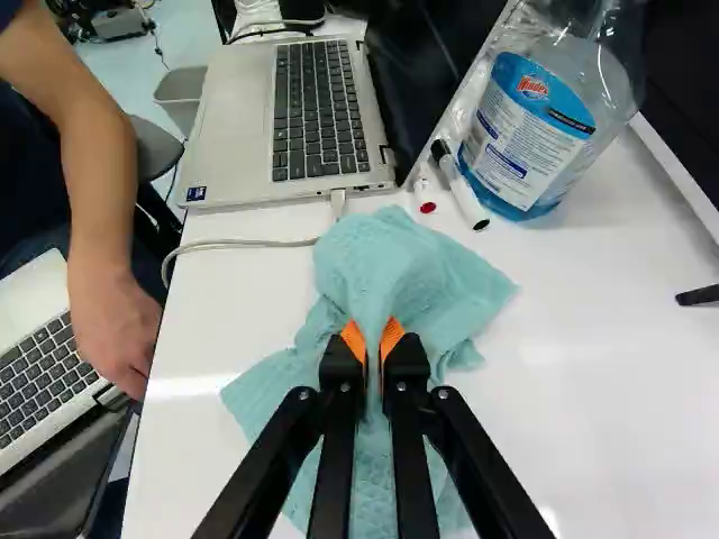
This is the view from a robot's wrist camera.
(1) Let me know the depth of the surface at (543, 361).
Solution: about 208 mm
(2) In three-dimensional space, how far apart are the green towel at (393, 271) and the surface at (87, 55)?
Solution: about 3316 mm
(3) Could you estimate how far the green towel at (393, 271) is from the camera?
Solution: about 167 mm
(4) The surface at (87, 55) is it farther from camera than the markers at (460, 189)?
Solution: yes
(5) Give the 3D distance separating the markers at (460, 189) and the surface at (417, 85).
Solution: about 105 mm
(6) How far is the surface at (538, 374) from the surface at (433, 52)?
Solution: about 280 mm
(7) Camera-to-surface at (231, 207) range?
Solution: about 274 mm
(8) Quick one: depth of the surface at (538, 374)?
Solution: about 204 mm
